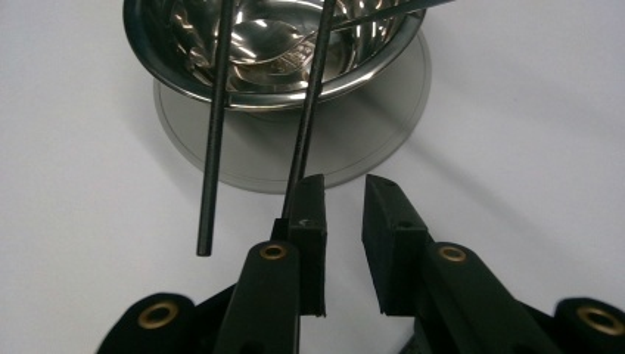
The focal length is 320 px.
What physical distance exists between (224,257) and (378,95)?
0.377 ft

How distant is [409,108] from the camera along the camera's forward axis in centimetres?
17.1

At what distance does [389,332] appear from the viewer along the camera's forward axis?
135 mm

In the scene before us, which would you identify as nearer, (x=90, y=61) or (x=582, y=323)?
(x=582, y=323)

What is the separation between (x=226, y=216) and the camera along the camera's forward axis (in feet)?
0.518

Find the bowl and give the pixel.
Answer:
(273, 89)

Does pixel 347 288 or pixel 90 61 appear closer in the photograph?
pixel 347 288

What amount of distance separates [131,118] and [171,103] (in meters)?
0.026

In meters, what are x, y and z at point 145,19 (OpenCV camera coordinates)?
(-0.075, -0.070, 0.143)

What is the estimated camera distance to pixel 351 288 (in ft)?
0.467

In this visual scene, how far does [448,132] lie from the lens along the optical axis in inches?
6.65

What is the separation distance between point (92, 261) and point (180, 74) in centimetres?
10.0

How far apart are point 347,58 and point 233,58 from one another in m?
0.063

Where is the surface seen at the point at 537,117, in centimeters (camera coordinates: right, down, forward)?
(12.0, -3.2, 17.0)

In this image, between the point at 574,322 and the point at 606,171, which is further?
the point at 606,171

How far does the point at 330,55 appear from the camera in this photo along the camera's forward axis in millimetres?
178

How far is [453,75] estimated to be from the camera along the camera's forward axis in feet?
0.599

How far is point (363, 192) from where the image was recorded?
15.9 centimetres
